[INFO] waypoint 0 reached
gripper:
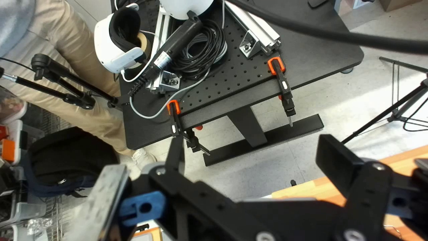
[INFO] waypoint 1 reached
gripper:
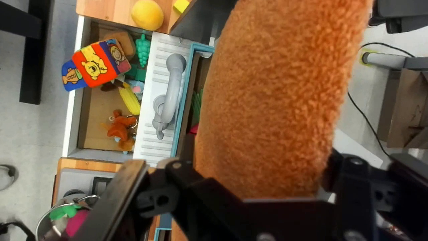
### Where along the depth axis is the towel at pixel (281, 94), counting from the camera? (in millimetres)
112

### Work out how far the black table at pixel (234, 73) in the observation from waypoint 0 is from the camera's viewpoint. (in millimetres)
586

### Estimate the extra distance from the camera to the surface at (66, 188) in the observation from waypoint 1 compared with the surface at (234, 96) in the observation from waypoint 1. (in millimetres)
408

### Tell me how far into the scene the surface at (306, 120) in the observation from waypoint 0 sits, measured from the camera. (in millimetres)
1123

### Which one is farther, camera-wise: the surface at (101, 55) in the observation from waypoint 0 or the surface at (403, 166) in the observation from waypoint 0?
surface at (101, 55) in the observation from waypoint 0

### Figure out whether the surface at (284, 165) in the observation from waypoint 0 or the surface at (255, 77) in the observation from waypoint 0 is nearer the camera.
surface at (255, 77) in the observation from waypoint 0

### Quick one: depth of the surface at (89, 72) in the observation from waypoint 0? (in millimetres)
1078

